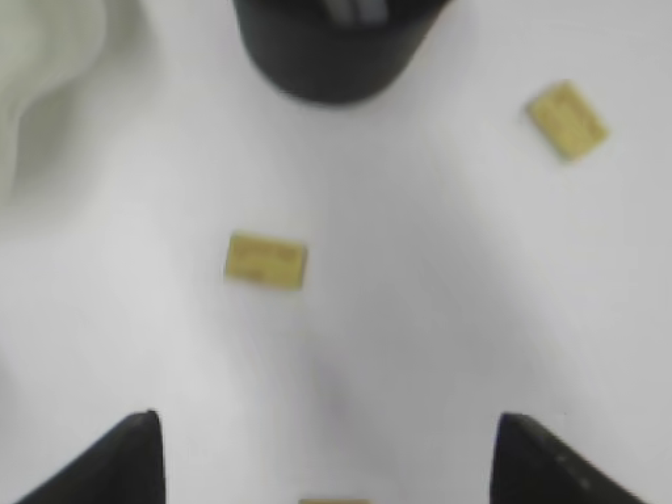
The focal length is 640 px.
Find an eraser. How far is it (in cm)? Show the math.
Position in the image: (265, 259)
Opposite edges: (228, 253), (305, 269)
Apparent size = √((305 - 228)² + (269 - 253)²) = 79 px
True size ≈ 3.3 cm
Distance = focal length × true size / apparent size = 640 × 3.3 / 79 = 26.7 cm
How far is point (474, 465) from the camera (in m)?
0.29
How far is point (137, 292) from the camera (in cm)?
28.0
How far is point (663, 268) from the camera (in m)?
0.29
